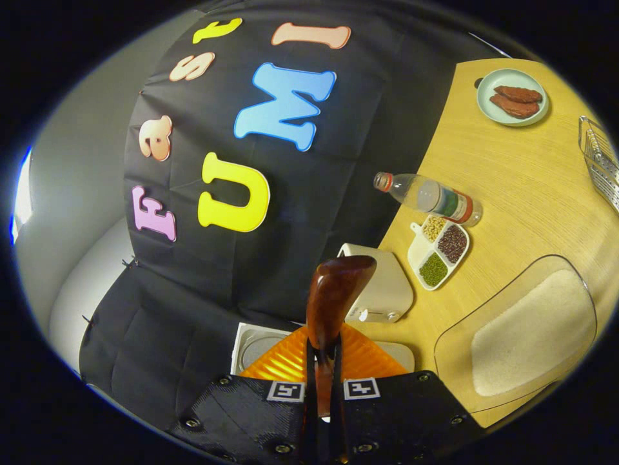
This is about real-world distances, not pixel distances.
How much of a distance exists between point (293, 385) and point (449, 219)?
0.36 m

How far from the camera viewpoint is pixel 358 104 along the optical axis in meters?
0.53

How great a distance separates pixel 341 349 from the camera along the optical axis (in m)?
0.10

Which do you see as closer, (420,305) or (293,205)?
(420,305)

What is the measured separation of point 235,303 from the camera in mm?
1018

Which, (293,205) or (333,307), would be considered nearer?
(333,307)

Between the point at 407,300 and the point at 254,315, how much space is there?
864 mm

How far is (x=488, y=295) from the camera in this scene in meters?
0.24

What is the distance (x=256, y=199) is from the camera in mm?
741

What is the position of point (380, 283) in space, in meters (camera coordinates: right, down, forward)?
(0.159, 0.132, 0.441)

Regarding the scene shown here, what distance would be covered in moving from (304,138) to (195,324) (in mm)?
1127

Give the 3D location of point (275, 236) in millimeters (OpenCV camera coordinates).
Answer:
(-133, 19, 815)

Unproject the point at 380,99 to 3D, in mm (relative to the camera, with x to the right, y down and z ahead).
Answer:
(215, -478, 500)

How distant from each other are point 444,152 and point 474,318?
46.4 centimetres

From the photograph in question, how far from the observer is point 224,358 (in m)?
0.82

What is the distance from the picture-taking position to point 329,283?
85mm

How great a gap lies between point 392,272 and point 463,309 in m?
0.22

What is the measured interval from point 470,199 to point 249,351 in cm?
65.9

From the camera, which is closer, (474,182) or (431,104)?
(474,182)

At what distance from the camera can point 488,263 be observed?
258 mm

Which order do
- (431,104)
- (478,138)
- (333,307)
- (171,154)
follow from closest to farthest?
(333,307)
(478,138)
(431,104)
(171,154)

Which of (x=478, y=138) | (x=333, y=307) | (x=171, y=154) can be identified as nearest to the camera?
(x=333, y=307)

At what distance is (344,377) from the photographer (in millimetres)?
72
